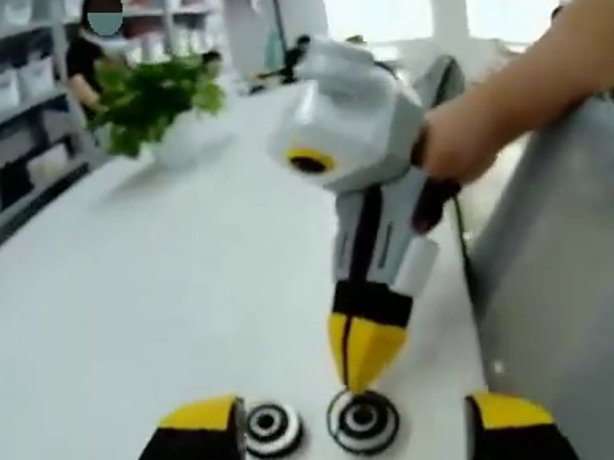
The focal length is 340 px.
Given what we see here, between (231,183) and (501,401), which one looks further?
(231,183)

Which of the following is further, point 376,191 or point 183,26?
point 183,26

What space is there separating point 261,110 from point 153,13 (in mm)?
2582

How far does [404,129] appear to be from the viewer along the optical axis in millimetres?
171

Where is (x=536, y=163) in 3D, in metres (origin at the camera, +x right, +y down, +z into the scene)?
(0.191, -0.059, 0.234)

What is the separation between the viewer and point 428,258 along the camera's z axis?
16.9 cm

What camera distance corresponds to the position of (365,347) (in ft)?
0.572

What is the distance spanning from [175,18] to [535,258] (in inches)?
162.05

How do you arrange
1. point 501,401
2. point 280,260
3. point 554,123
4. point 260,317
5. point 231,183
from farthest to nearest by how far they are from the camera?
point 231,183 > point 280,260 > point 260,317 > point 554,123 > point 501,401

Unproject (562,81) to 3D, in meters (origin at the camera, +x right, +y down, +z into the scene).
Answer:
(0.181, -0.112, 0.178)

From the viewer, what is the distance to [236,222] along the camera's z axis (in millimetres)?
480

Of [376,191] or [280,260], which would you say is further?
[280,260]

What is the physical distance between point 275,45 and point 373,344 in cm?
215.2

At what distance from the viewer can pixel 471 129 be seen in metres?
0.200

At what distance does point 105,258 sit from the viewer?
482 millimetres

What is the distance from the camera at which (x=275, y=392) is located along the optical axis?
0.772 ft

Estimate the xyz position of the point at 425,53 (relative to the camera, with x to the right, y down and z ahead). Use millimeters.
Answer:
(1663, -2625, 4287)

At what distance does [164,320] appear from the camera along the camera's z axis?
1.083ft

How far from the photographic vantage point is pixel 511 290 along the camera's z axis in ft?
0.804

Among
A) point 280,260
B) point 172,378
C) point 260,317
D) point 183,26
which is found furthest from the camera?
point 183,26

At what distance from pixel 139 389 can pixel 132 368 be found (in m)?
0.029

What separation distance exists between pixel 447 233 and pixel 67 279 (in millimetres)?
569

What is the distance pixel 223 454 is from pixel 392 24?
5.297 metres
